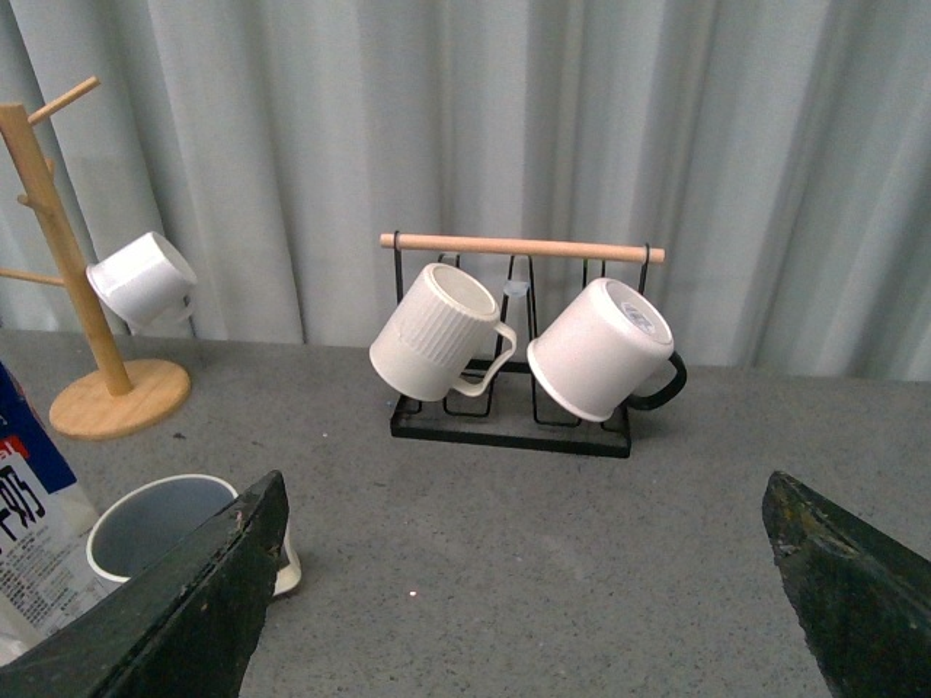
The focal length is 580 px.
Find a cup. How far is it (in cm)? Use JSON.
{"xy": [438, 327], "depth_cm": 47.3}
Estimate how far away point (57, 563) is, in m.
0.33
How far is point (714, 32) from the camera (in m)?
0.53
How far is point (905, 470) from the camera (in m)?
0.52
